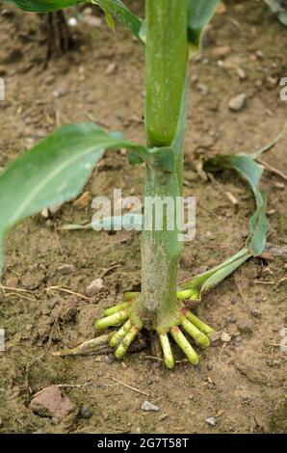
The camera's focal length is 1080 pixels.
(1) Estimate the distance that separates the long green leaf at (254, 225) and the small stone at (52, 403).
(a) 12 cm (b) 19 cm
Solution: (b) 19 cm
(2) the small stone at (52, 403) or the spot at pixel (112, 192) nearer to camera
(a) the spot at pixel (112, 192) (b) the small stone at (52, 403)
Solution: (b) the small stone at (52, 403)
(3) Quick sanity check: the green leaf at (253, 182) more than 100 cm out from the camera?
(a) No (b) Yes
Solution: (a) No
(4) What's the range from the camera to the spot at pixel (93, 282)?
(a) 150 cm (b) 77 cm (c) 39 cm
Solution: (b) 77 cm
